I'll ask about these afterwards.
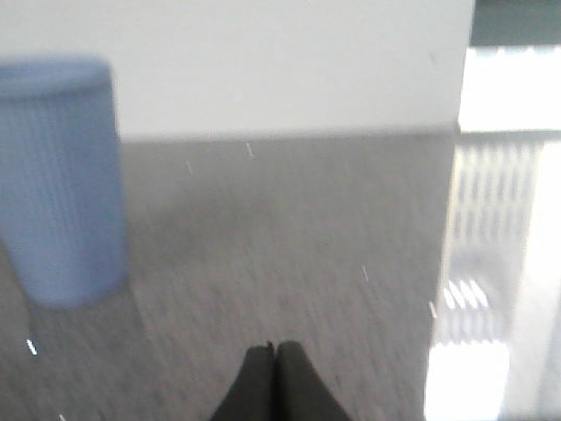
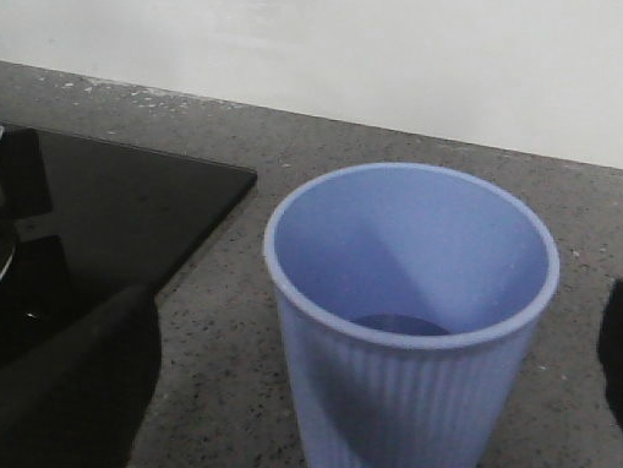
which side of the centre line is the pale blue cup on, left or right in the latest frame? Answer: right
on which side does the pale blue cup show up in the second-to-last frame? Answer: left
